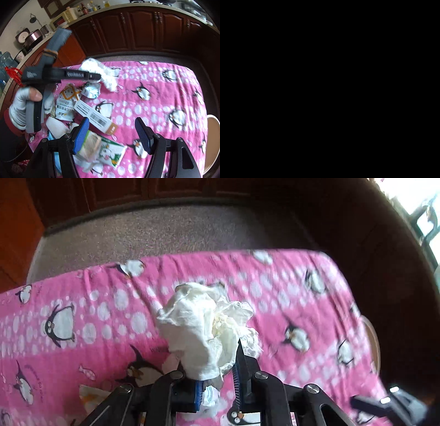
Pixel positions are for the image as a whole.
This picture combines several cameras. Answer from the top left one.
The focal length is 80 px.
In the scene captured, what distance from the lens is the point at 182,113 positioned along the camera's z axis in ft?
0.496

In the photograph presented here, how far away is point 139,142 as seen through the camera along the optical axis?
157 mm

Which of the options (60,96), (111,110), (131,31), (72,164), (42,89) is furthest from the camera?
(131,31)

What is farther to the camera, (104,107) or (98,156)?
(104,107)

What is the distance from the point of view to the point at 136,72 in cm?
25.9

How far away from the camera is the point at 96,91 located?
0.812 feet

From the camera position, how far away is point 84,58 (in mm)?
1326

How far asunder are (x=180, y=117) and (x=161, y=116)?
0.174 ft

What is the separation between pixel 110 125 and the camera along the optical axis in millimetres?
151

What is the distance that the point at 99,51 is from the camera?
1.207 m

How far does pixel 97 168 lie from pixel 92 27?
1331mm

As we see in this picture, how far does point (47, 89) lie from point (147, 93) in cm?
23.3

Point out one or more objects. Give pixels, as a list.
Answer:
- countertop (45, 37)

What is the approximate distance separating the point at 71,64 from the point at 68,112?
1.088 m

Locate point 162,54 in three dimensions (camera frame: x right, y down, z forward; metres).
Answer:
(0.761, -0.630, 0.957)

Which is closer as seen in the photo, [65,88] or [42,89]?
[42,89]

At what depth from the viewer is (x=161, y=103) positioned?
0.607ft

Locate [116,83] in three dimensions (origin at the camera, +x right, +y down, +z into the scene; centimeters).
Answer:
(1.6, -4.1, 24.7)
